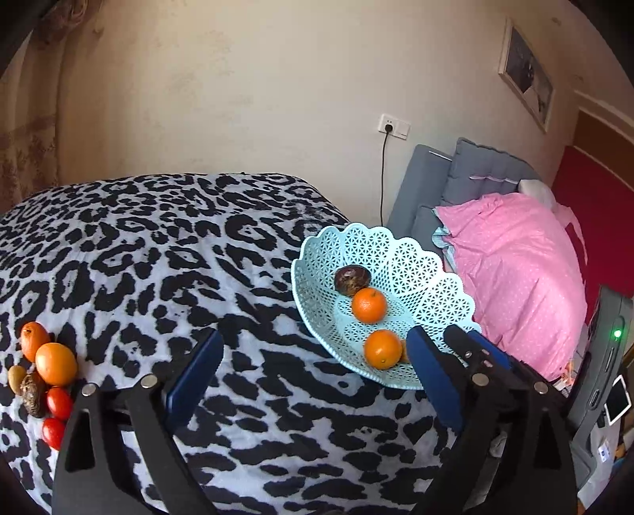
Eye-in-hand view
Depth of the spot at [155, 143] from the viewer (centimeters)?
72.2 cm
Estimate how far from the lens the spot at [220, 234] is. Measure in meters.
0.310 m
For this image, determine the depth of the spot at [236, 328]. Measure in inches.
8.5 in
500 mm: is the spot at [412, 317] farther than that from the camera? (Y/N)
N
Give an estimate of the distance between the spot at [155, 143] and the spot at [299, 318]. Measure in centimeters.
93.2 cm
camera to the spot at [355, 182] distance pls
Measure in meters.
1.129 m
